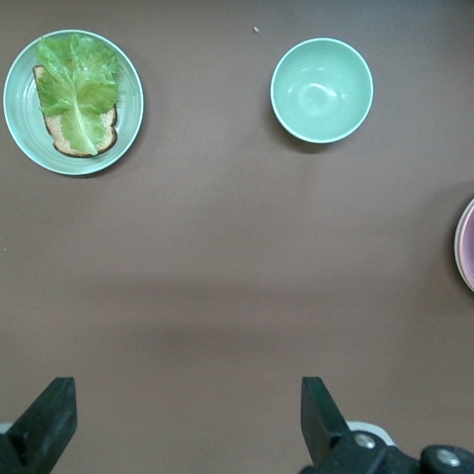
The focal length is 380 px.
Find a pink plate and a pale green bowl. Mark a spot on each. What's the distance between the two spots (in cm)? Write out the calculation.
Pink plate: pixel (472, 224), depth ~ 53.5 cm
Pale green bowl: pixel (321, 91), depth ~ 53.5 cm
Difference in the image plane ~ 28.4 cm
Depth difference = 53.5 - 53.5 = 0.0 cm
Distance = sqrt(difference in the image plane**2 + depth difference**2) = sqrt(28.4**2 + 0.0**2) = 28.4 cm
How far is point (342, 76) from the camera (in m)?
0.525
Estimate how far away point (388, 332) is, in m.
0.577
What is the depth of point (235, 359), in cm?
58.6
